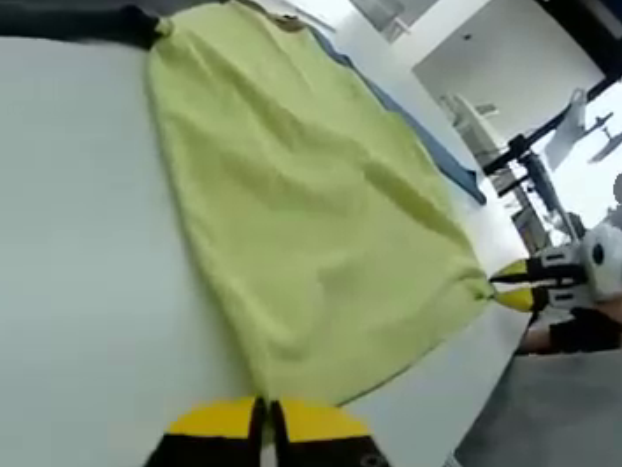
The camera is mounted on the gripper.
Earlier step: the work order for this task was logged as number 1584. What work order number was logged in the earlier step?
The work order number logged was 1584.
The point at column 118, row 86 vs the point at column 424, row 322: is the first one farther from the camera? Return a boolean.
False
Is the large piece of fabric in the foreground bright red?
No, it's yellow-green.
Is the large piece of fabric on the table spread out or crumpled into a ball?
Spread
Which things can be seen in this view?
A yellow-green cloth, a blue cloth behind it, a white table, and yellow-and-black gripper tips at the bottom and right are in view.
